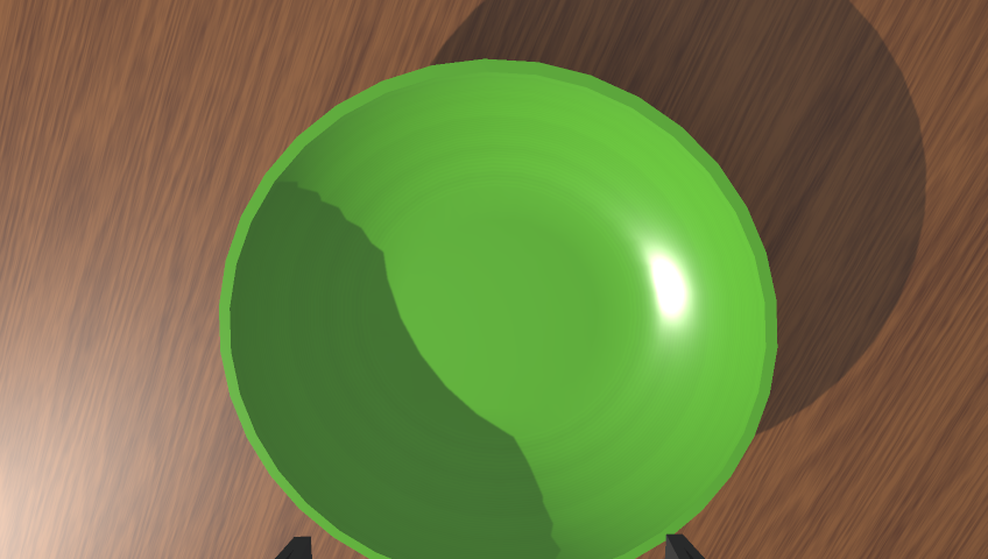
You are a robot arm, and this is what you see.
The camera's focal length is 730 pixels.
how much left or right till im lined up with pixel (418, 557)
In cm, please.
2.1 cm to the left
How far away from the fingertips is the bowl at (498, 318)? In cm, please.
10.4 cm
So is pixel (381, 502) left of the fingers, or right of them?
left
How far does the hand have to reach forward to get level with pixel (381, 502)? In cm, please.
9.1 cm
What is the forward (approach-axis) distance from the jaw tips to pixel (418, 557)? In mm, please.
81 mm
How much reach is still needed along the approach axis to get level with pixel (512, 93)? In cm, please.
8.0 cm
